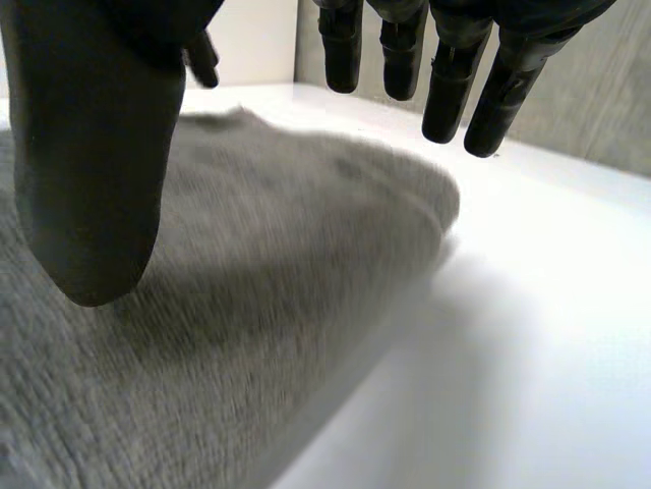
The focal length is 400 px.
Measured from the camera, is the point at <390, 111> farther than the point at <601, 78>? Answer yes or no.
yes

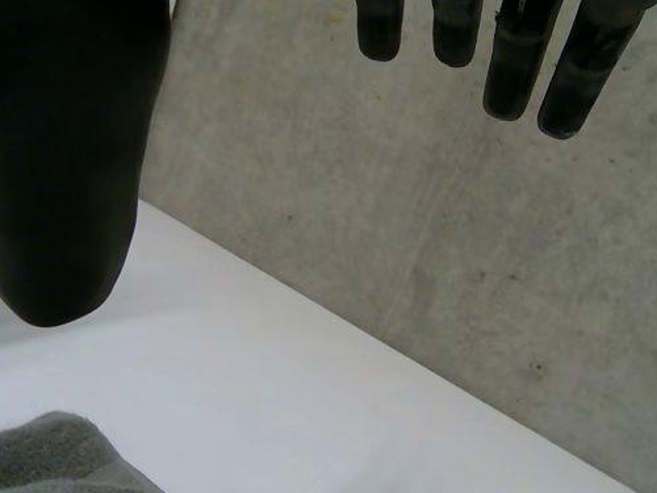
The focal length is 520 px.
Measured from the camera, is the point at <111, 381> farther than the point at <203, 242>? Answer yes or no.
no

